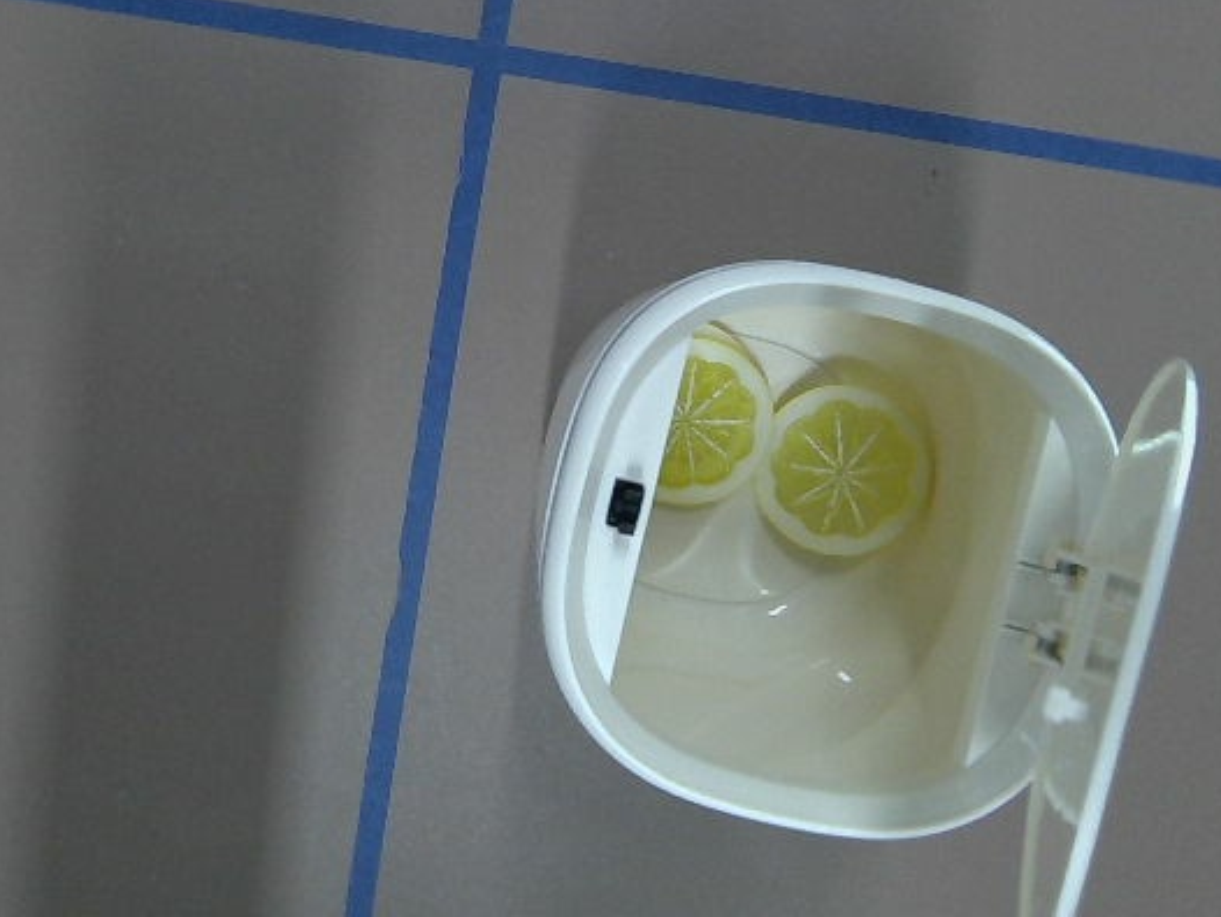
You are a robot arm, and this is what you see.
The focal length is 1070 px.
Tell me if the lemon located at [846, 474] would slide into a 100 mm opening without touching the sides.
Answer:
yes
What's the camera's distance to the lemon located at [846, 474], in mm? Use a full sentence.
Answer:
The scene depth at the lemon located at [846, 474] is 371 mm.
